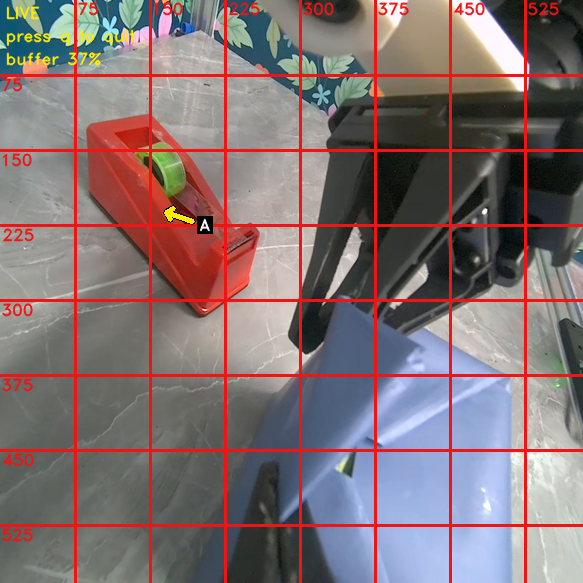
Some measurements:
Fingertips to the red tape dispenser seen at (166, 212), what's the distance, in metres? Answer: Close to 0.202 meters.
